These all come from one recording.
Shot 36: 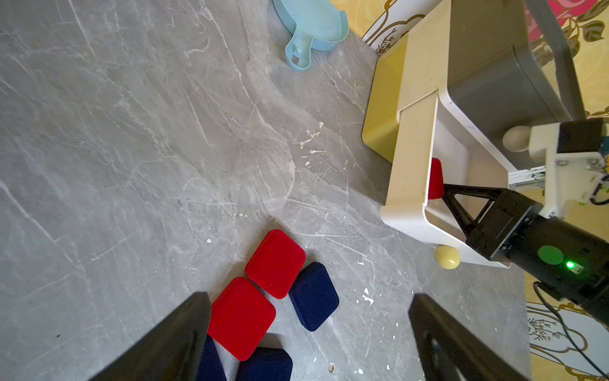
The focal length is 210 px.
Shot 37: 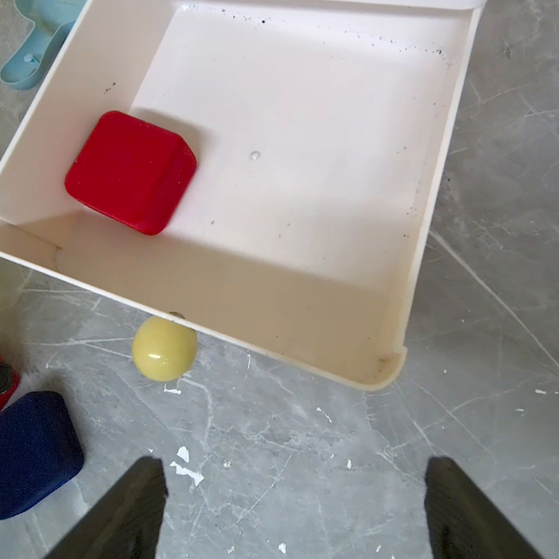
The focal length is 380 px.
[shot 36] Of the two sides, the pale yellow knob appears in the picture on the right.
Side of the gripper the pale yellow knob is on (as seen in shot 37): left
